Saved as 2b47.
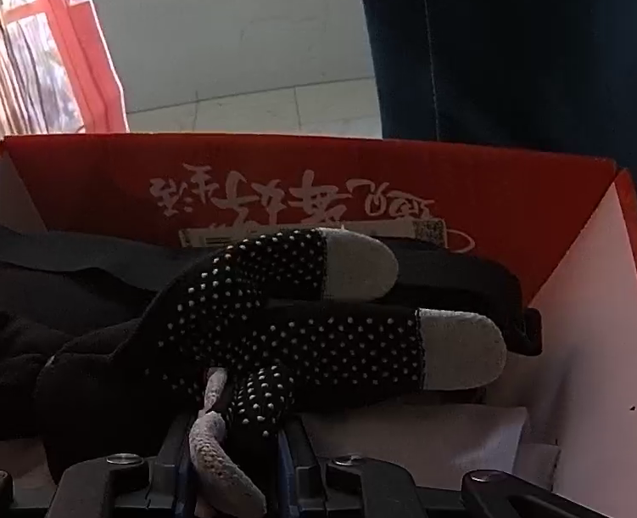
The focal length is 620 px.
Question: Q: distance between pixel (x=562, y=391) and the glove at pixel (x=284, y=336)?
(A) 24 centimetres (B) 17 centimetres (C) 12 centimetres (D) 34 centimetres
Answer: (C)

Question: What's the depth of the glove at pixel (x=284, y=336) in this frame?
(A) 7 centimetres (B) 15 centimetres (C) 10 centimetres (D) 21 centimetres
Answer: (B)

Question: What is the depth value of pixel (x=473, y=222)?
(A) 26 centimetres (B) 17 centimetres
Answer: (A)

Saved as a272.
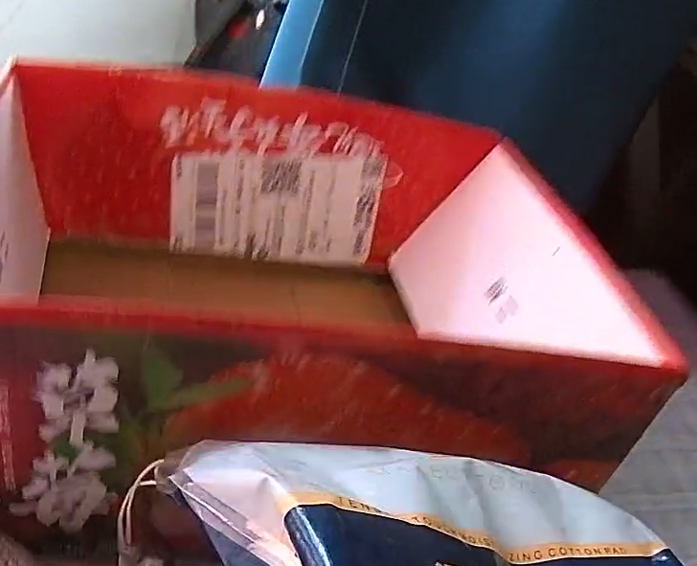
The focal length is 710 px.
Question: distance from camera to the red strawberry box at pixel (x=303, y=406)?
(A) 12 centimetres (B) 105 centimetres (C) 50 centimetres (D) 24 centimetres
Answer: (D)

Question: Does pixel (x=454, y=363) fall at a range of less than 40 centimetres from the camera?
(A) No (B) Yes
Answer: (B)

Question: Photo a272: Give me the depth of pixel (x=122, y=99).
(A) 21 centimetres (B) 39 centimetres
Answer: (B)

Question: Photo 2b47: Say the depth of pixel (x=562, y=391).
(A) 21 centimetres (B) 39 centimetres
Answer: (A)

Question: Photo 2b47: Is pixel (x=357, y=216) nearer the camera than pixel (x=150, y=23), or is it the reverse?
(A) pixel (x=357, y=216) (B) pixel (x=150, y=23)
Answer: (A)

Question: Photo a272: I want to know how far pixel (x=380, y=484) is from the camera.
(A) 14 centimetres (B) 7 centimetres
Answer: (A)

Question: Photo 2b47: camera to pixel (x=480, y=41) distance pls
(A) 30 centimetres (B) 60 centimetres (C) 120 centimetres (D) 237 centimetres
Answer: (A)

